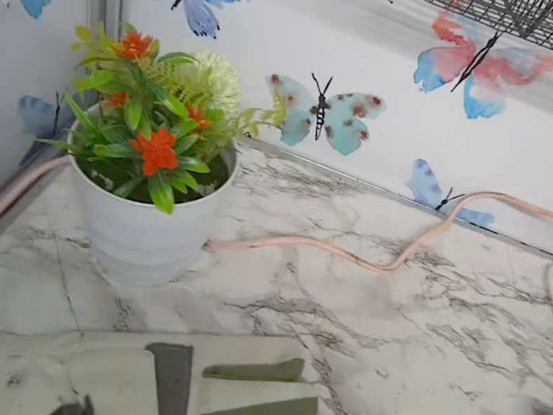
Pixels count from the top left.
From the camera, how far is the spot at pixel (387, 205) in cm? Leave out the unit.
58.8
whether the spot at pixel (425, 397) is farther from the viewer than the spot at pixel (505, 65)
No.
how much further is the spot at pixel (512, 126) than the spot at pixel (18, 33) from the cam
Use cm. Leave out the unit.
7.4
